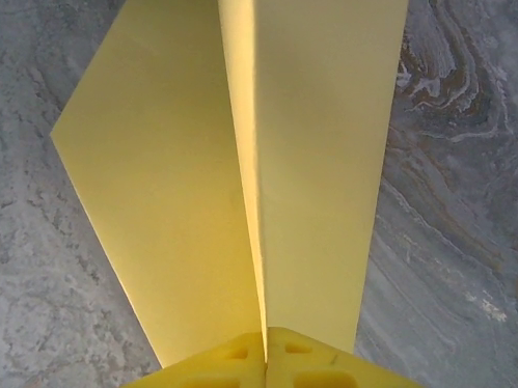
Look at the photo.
wrist view, how much up or down to line the jaws with the paper seen at (215, 265)?
Answer: Up by 0.006m
how much to nudge the hand left or right for the paper seen at (215, 265)
Answer: Left by 0.014m
What's the approach-axis offset to the paper seen at (215, 265) from the fingertips?
Answer: 0.025m
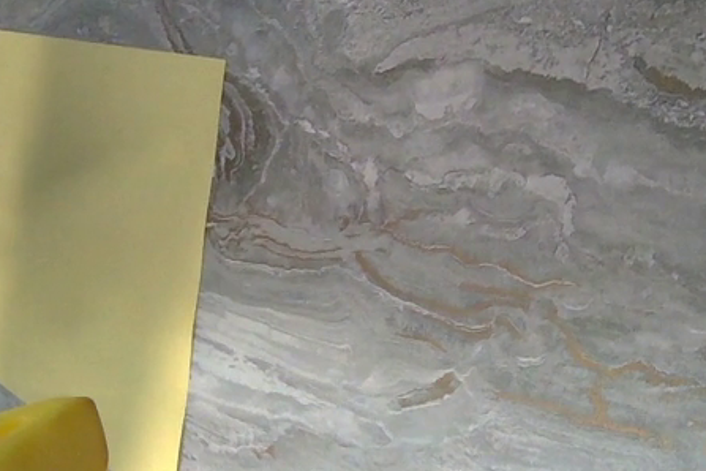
how much to nudge the hand left or right for the paper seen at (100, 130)
Answer: Left by 0.141m
What's the approach-axis offset to the paper from the fingertips?
Answer: 0.203m
